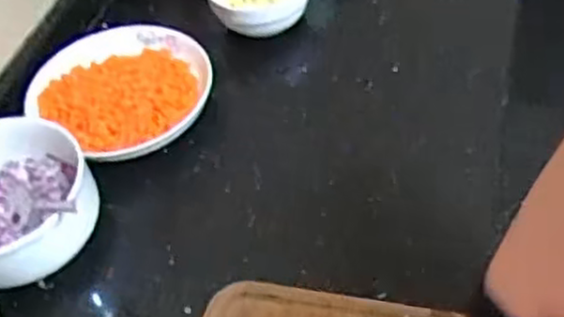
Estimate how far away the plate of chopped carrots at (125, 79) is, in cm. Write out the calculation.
Endpoints: (25, 93), (209, 93)
Physical size ≈ 19.0 cm
Size in the image = 209 - 25 = 184 px
Focal length ≈ 730 px
Depth = focal length · physical size / size in the image = 730 · 19.0 / 184 = 75.4 cm
